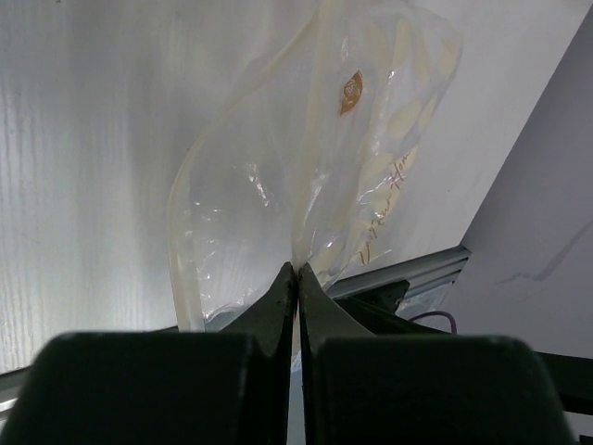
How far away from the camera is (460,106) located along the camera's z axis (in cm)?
40.4

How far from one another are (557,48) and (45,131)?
582mm

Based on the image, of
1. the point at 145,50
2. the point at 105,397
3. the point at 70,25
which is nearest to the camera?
the point at 105,397

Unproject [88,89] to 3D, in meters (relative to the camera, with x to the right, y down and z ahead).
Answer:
(-0.106, -0.066, 0.182)

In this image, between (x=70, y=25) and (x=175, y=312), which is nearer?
(x=70, y=25)

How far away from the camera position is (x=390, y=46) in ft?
0.980

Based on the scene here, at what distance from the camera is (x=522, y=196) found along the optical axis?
61.6cm

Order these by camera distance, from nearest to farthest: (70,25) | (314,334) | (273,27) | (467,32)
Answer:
(314,334) < (70,25) < (273,27) < (467,32)

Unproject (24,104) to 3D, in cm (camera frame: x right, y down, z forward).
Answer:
(-13.0, -5.5, 17.0)

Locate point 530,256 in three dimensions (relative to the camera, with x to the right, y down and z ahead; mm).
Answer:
(405, 62, 621)

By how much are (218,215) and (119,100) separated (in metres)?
0.111

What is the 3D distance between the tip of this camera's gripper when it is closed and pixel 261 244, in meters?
0.182

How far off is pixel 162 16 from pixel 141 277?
0.572 ft

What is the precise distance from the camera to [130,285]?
26.4 centimetres

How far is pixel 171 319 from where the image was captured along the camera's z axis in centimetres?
31.0

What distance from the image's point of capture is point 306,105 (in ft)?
0.917

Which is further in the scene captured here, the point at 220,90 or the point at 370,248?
the point at 370,248

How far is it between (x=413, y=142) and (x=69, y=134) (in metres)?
0.317

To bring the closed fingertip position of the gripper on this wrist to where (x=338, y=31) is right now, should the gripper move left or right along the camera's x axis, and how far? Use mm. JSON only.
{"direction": "right", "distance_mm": 31}

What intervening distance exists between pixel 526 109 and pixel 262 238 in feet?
1.453

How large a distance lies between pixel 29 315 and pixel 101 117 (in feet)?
0.456

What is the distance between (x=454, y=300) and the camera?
74.1 cm

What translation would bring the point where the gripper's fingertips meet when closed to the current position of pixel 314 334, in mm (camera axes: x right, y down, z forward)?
(5, 7, -73)

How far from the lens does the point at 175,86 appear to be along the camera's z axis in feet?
0.680

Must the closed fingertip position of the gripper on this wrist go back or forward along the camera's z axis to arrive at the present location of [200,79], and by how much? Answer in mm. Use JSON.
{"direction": "forward", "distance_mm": 64}

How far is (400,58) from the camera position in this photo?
1.023ft

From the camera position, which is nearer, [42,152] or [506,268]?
[42,152]
